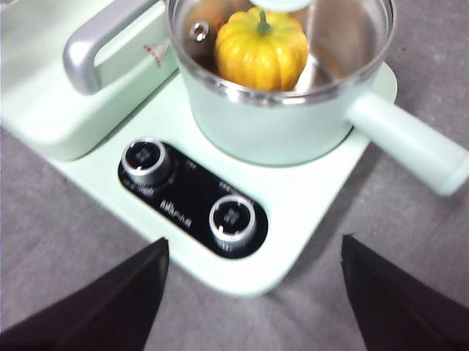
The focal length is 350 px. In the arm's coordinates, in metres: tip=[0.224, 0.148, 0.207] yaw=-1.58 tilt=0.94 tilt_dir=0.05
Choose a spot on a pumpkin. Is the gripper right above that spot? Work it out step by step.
Pumpkin: at (261, 49)
Spot straight below the gripper: (268, 327)
Gap right in the image ~ -0.001 m
Gap up in the image ~ 0.187 m
Image right, in the arm's axes = (cos(yaw), sin(yaw)) = (cos(-1.58), sin(-1.58)) = (-0.009, -1.000)
Image up, in the arm's axes = (-sin(yaw), cos(yaw)) = (1.000, -0.009)
Move = gap right * image right + gap up * image up = -0.001 * (-0.009, -1.000) + 0.187 * (1.000, -0.009) = (0.187, -0.001) m
New position = tip + move = (0.224, 0.148) + (0.187, -0.001) = (0.411, 0.147) m
Length of the move = sqrt(0.187**2 + (-0.001)**2) = 0.187 m
Lined up (within 0.02 m)? 0.187 >= 0.02, so no
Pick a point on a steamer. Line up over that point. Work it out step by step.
Steamer: at (271, 127)
Spot straight below the gripper: (268, 327)
Gap right in the image ~ 0.006 m
Gap up in the image ~ 0.107 m
Image right, in the arm's axes = (cos(yaw), sin(yaw)) = (cos(-1.58), sin(-1.58)) = (-0.009, -1.000)
Image up, in the arm's axes = (-sin(yaw), cos(yaw)) = (1.000, -0.009)
Move = gap right * image right + gap up * image up = 0.006 * (-0.009, -1.000) + 0.107 * (1.000, -0.009) = (0.107, -0.007) m
New position = tip + move = (0.224, 0.148) + (0.107, -0.007) = (0.331, 0.141) m
Length of the move = sqrt(0.107**2 + (-0.007)**2) = 0.107 m
Lined up before moving (within 0.02 m)? 0.107 >= 0.02, so no
